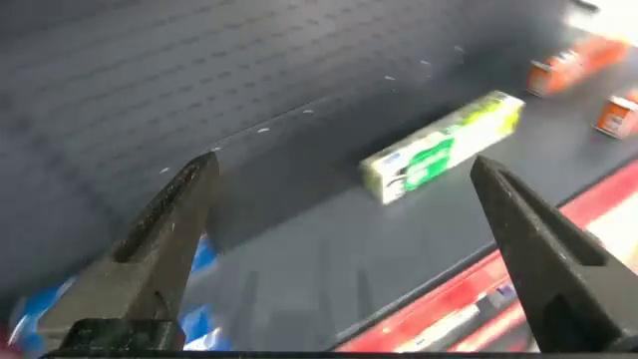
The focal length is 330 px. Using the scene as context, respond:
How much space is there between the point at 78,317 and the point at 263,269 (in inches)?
11.33

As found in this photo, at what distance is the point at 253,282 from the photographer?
0.338 meters

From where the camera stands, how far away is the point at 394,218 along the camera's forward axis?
0.374 meters

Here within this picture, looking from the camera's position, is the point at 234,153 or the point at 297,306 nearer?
the point at 297,306

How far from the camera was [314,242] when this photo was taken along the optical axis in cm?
36.3

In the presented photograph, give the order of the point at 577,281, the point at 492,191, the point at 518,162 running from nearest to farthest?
the point at 577,281 < the point at 492,191 < the point at 518,162

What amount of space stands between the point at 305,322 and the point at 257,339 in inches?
1.83

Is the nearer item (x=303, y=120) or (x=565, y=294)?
(x=565, y=294)

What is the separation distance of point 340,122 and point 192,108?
206 millimetres

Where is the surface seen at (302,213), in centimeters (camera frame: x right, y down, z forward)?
(-1.9, 3.6, 39.0)

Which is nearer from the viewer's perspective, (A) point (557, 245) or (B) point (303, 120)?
(A) point (557, 245)

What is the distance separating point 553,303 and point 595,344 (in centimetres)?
1.3

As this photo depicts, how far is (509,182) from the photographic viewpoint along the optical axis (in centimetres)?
10.7

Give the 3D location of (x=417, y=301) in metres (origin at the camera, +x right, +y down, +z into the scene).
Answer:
(0.097, 0.116, 0.319)

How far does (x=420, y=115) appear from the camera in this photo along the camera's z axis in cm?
49.3

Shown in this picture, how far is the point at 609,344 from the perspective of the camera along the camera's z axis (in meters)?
0.066

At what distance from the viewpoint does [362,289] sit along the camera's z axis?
0.324 metres

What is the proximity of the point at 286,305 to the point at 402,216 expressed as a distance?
0.162m

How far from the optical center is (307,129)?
1.573ft

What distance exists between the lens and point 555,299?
81mm

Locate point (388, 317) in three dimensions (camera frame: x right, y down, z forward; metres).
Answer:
(0.066, 0.126, 0.307)

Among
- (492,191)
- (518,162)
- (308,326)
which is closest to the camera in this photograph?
(492,191)
